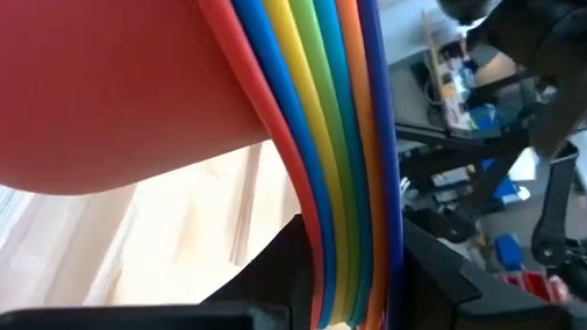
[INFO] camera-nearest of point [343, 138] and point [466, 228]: Point [343, 138]
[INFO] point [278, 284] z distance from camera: 7 cm
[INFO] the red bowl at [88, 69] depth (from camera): 7 cm
